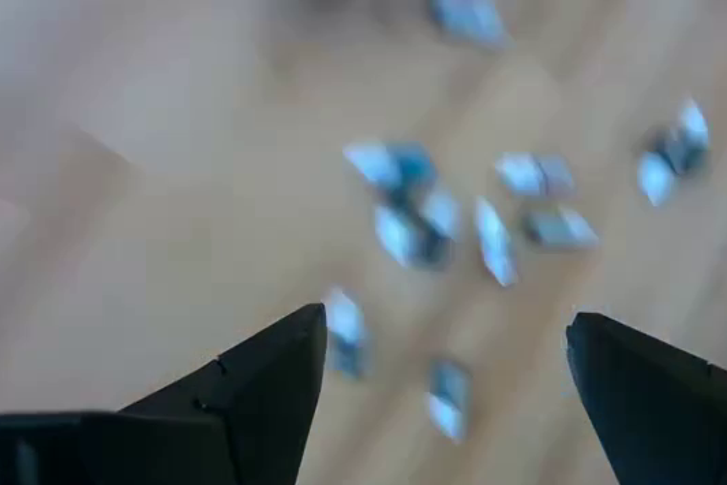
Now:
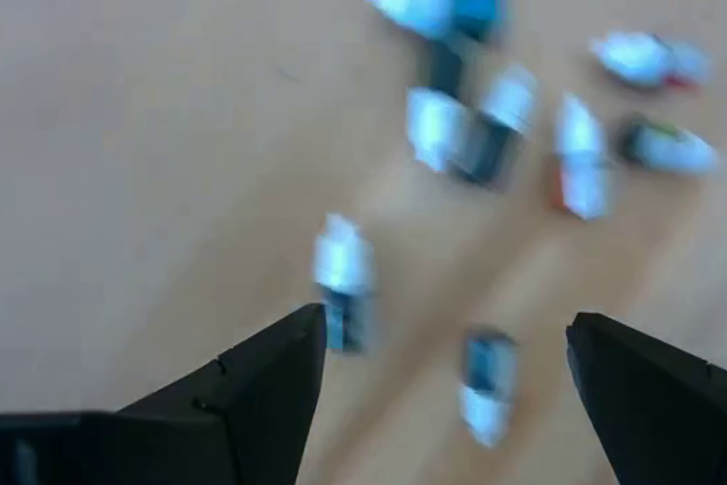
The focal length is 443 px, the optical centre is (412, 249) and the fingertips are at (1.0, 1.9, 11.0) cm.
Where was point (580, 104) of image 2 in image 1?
[489, 206]
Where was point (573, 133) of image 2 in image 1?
[487, 225]
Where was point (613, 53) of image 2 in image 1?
[503, 173]
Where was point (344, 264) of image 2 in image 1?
[344, 321]
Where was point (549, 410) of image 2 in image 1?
[499, 418]
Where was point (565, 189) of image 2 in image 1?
[488, 264]
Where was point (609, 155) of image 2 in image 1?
[515, 238]
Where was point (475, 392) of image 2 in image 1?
[439, 404]
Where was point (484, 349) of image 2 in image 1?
[442, 373]
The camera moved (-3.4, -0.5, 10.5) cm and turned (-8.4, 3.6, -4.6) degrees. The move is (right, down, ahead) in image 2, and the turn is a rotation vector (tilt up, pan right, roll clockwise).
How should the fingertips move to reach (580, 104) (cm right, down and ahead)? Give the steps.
Same point in image 1: (489, 206)
Lens distortion: small
Corrected for the turn = (489, 206) rotated by (8.4, -3.6, 4.6) degrees = (468, 145)
Disparity in x = 468 - 580 = -112 px
Pixels from centre = 468 - 412 = 56 px
Depth = (focal length * move right - pixels from centre * move ahead) / disparity = (443 * (-3.4) - 56 * 10.5) / (-112) = (-1506.2 - 588) / (-112) = -2094.2 / (-112) = 18.7 cm
Right of the camera = (x - centre x) * depth / focal length = (580 - 412) * 18.7 / 443 = 7.1 cm
Down from the camera = (y - centre y) * depth / focal length = (104 - 249) * 18.7 / 443 = -6.1 cm
Offset = (right, down, depth) - fingertips = (7.1, -6.1, 18.7) - (1.0, 1.9, 11.0) = (6.1, -8.0, 7.7) cm
If I closed now, would that point be between the fingertips? no
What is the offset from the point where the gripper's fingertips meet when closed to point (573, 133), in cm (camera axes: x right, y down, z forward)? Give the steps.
Same point in image 1: (487, 225)
Lens distortion: small
Corrected for the turn = (487, 225) rotated by (8.4, -3.6, 4.6) degrees = (464, 165)
Disparity in x = 464 - 573 = -109 px
Pixels from centre = 464 - 412 = 52 px
Depth = (focal length * move right - pixels from centre * move ahead) / disparity = (443 * (-3.4) - 52 * 10.5) / (-109) = (-1506.2 - 546) / (-109) = -2052.2 / (-109) = 18.8 cm
Right of the camera = (x - centre x) * depth / focal length = (573 - 412) * 18.8 / 443 = 6.8 cm
Down from the camera = (y - centre y) * depth / focal length = (133 - 249) * 18.8 / 443 = -4.9 cm
Offset = (right, down, depth) - fingertips = (6.8, -4.9, 18.8) - (1.0, 1.9, 11.0) = (5.8, -6.8, 7.8) cm
If I closed now, would that point be between the fingertips? no
